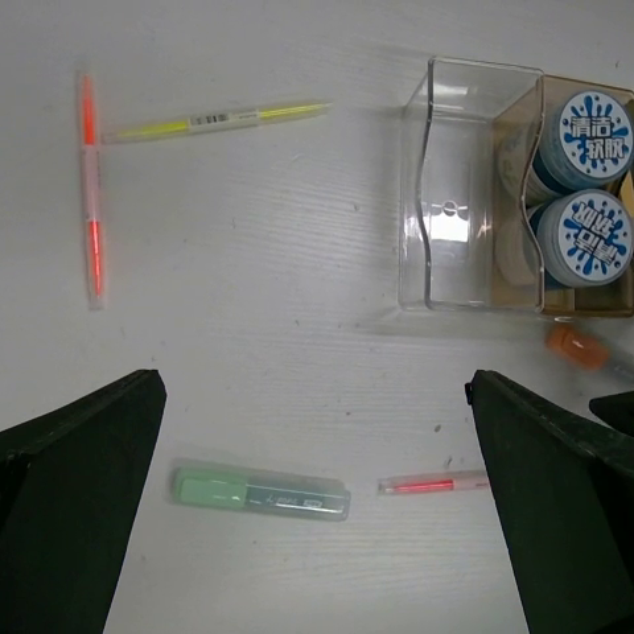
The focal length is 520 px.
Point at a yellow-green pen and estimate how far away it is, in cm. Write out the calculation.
Pixel: (229, 119)
Edges: (102, 137), (329, 106)
Size in pixels = sqrt((329 - 102)**2 + (137 - 106)**2) = 229 px
Physical size ~ 15.4 cm
Depth = focal length * physical size / size in pixels = 520 * 15.4 / 229 = 35.0 cm
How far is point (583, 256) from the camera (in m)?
0.337
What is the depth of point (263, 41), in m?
0.356
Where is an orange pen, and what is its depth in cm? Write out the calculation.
Pixel: (90, 171)
Edges: (86, 74), (97, 307)
Size in pixels = sqrt((97 - 86)**2 + (307 - 74)**2) = 233 px
Physical size ~ 14.9 cm
Depth = focal length * physical size / size in pixels = 520 * 14.9 / 233 = 33.3 cm
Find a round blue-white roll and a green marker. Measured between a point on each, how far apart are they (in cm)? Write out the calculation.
Round blue-white roll: at (587, 148), depth ~ 33.8 cm
Green marker: at (214, 485), depth ~ 33.2 cm
Gap across the image ~ 32.8 cm
Depth gap = 33.8 - 33.2 = 0.6 cm
Straight-line distance = sqrt(gap across the image**2 + depth gap**2) = sqrt(32.8**2 + 0.6**2) = 32.8 cm
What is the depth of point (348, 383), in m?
0.369
